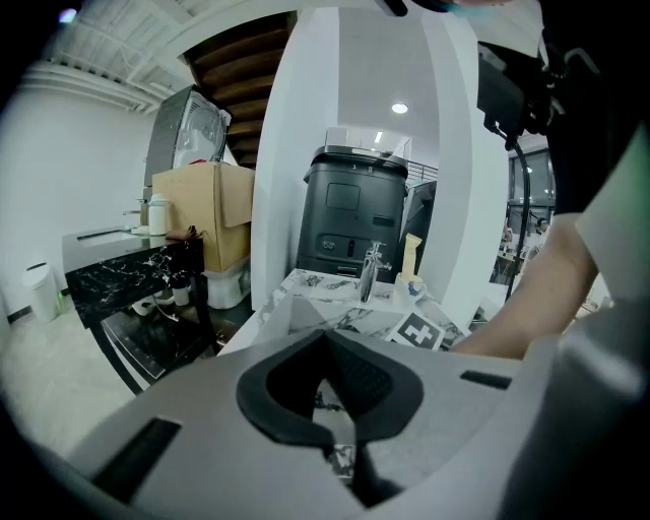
depth reading for point (254,250) (cm)	74
depth reading for point (395,225) (cm)	74
depth reading for point (323,120) (cm)	142
depth reading for point (452,234) (cm)	46
depth reading for point (265,231) (cm)	71
